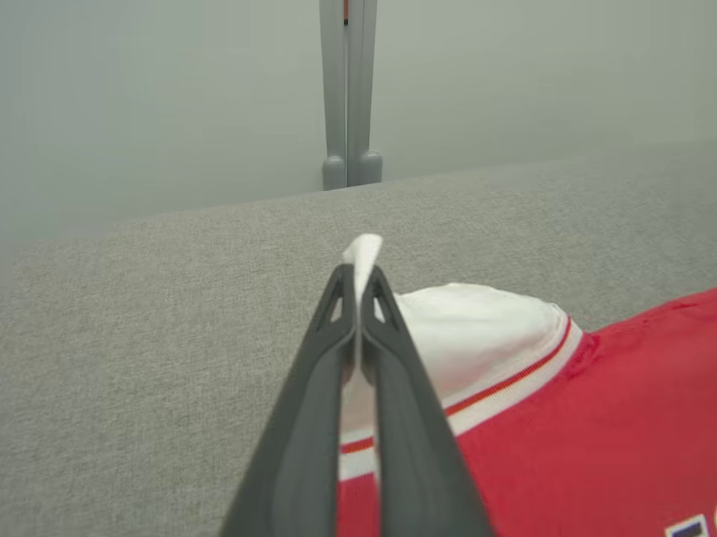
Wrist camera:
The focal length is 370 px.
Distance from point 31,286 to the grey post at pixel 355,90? 46.6 cm
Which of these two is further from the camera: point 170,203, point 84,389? Point 170,203 lies farther out.
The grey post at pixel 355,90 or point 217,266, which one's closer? Point 217,266 is nearer the lens.
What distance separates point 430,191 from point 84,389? ~27.7 cm
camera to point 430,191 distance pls It's 31.8 cm away.
